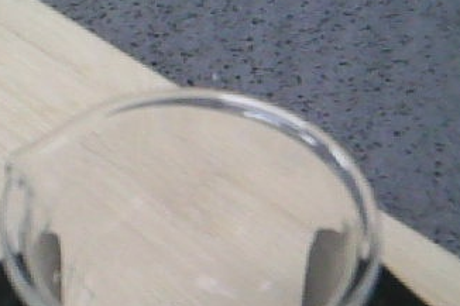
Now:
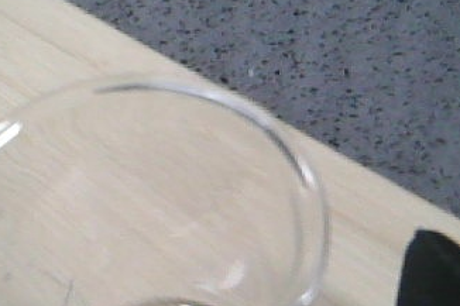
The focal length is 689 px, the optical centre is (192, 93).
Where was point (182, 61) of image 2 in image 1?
[152, 63]
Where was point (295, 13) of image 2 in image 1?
[253, 21]
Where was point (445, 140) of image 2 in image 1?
[380, 143]
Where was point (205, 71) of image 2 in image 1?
[173, 73]
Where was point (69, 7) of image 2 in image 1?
[52, 12]
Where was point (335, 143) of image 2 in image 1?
hidden
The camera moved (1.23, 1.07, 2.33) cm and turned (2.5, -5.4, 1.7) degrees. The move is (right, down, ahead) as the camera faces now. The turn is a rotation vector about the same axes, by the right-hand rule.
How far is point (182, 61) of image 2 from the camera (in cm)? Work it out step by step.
Same point in image 1: (152, 63)
Lens distortion: small
With the camera's turn undone = (152, 63) rotated by (-2.5, 5.4, -1.7) degrees = (217, 93)
Shift in x = 217 - 182 = 35 px
Pixels from centre = 217 - 192 = 25 px
Depth = (focal length × move right - pixels from centre × move ahead) / shift = (689 × 1.23 - 25 × 2.33) / 35 = (847.47 - 58.25) / 35 = 789.22 / 35 = 22.5 cm
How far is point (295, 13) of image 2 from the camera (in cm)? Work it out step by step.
Same point in image 1: (253, 21)
Lens distortion: small
With the camera's turn undone = (253, 21) rotated by (-2.5, 5.4, -1.7) degrees = (317, 48)
Shift in y = 48 - 13 = 35 px
Pixels from centre = 48 - 93 = -45 px
Depth = (focal length × move down - pixels from centre × move ahead) / shift = (689 × 1.07 - (-45) × 2.33) / 35 = (737.23 - (-104.85)) / 35 = 842.08 / 35 = 24.1 cm
